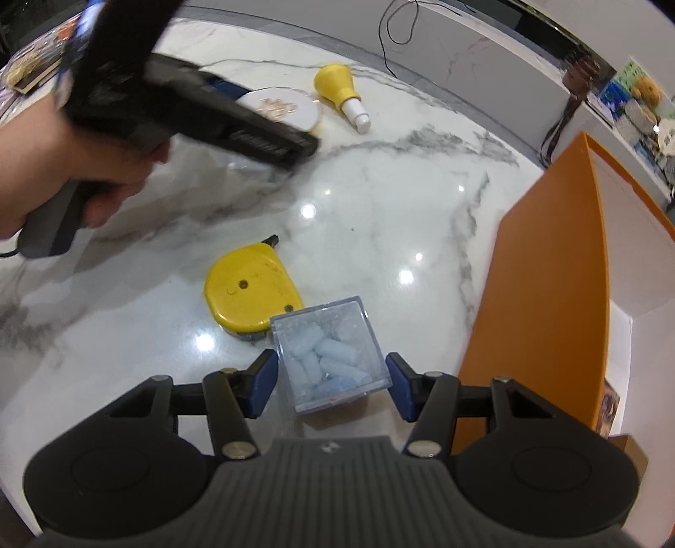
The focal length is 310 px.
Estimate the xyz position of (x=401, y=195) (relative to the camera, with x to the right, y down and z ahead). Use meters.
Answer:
(0.053, -0.069, 0.236)

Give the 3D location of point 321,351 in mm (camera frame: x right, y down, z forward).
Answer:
(-5, 28, 133)

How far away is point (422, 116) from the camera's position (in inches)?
11.20

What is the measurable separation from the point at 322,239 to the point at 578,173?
17.2 cm

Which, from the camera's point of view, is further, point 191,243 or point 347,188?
point 347,188

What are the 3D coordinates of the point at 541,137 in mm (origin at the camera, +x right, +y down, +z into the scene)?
(787, -557, 910)

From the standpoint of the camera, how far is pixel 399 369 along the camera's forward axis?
4.62 inches

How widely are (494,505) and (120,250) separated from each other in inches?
9.56

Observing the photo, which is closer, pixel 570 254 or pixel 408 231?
pixel 570 254

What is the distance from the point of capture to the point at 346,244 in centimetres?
21.3

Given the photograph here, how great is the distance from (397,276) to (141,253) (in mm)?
178

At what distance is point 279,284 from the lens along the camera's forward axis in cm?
17.9

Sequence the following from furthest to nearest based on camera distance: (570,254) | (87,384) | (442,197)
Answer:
(442,197), (87,384), (570,254)

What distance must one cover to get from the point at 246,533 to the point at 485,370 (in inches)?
6.25

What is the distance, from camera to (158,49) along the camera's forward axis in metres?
0.304

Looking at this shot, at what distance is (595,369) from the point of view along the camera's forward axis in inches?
3.12

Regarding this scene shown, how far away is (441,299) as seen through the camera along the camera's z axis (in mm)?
207

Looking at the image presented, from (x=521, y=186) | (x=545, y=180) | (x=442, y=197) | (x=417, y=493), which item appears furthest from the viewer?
(x=521, y=186)

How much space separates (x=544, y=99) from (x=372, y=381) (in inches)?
47.55

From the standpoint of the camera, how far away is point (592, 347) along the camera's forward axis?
85 millimetres

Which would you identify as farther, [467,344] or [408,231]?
[408,231]

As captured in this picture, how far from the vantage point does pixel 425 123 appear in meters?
0.281

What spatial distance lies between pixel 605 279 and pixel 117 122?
0.769 feet
